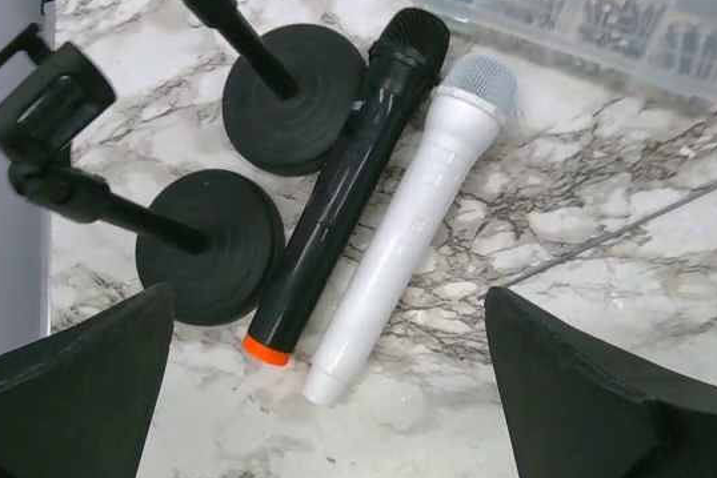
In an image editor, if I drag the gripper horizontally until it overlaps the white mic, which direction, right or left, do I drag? Right.
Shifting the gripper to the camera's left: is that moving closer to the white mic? No.
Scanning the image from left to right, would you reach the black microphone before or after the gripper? After.
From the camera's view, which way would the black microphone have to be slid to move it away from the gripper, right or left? Right.
